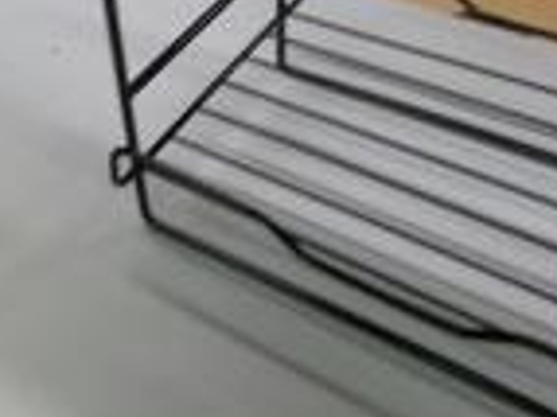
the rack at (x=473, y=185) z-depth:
33.9 centimetres
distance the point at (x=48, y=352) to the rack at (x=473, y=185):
17.0 centimetres
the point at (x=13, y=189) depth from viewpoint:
33.2 centimetres
